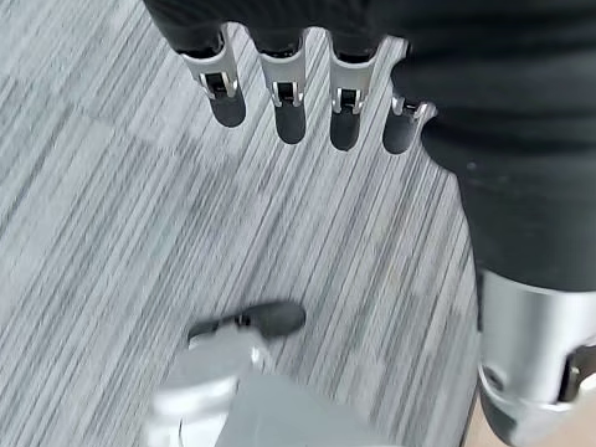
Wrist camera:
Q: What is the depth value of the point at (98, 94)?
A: Looks like 59.3 cm.
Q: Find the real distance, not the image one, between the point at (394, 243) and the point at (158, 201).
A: 40.4 cm
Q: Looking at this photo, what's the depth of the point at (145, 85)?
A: Approximately 61.1 cm.
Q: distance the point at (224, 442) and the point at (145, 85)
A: Estimated: 55.6 cm.
